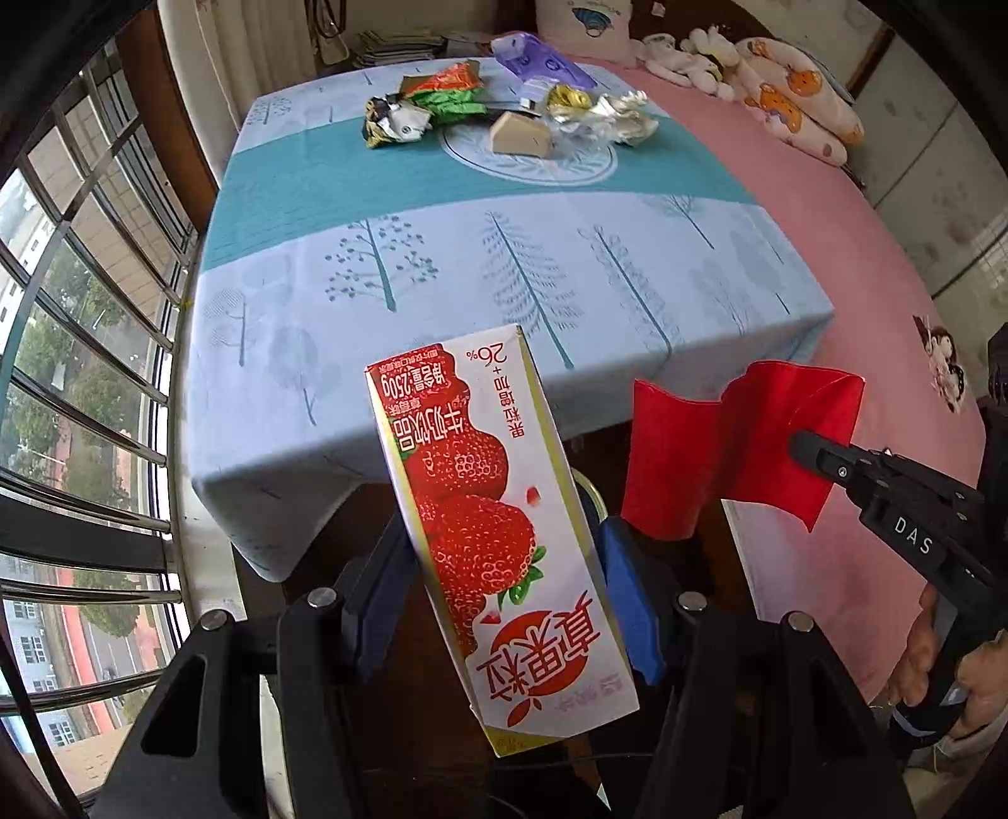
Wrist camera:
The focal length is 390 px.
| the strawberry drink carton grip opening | 5 centimetres |
